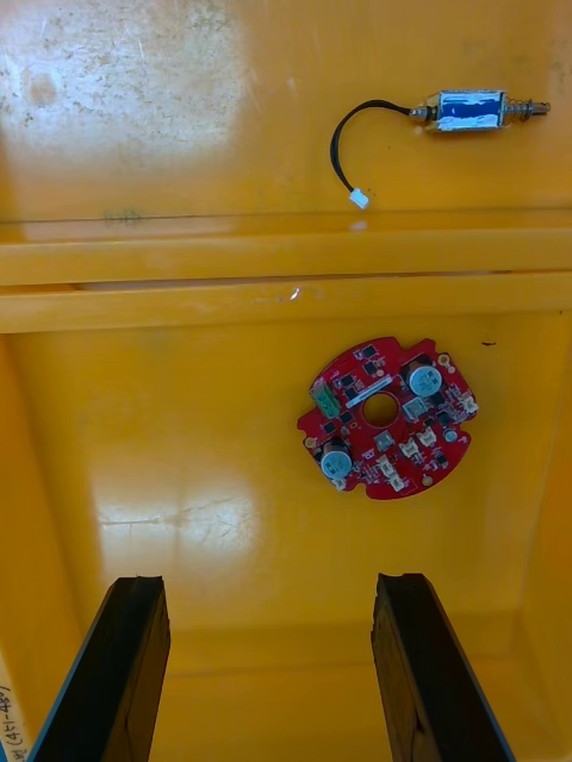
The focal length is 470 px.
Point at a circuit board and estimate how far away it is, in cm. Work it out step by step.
Pixel: (426, 435)
Opposite edges: (347, 350), (430, 487)
Size in pixels = √((430 − 347)² + (487 − 350)²) = 160 px
Physical size ≈ 9.1 cm
Distance from the camera = focal length × physical size / size in pixels = 470 × 9.1 / 160 = 26.7 cm
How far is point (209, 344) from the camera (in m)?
0.246
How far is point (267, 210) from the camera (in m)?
0.224
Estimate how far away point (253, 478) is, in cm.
27.5
